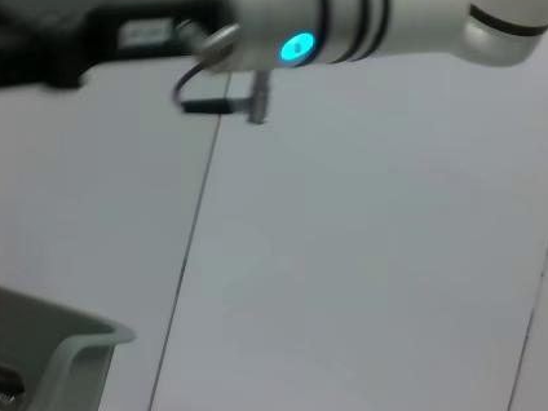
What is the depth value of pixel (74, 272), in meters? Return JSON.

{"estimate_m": 0.729}

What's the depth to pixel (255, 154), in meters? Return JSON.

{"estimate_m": 0.932}

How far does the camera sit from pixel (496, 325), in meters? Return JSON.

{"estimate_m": 0.841}

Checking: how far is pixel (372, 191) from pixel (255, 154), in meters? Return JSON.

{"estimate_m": 0.145}

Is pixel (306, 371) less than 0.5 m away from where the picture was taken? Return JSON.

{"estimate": false}

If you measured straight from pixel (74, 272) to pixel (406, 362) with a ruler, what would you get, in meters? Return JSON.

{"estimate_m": 0.372}

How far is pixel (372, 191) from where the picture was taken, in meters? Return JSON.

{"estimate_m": 0.891}

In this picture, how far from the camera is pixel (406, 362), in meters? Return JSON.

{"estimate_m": 0.860}

